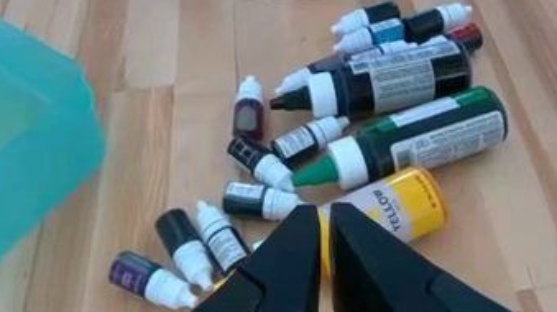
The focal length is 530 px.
Report the depth value at the point at column 20, row 174.
[A] 6.4 inches
[B] 11.4 inches
[B]
Report the depth value at the point at column 362, row 243.
[A] 3.4 inches
[B] 1.9 inches
[A]
Report the depth value at the point at column 194, row 283.
[A] 21.2 inches
[B] 10.8 inches
[C] 41.7 inches
[B]
Report the depth value at the point at column 534, row 45.
[A] 63.9 inches
[B] 13.8 inches
[C] 29.7 inches
[D] 137.3 inches
[B]
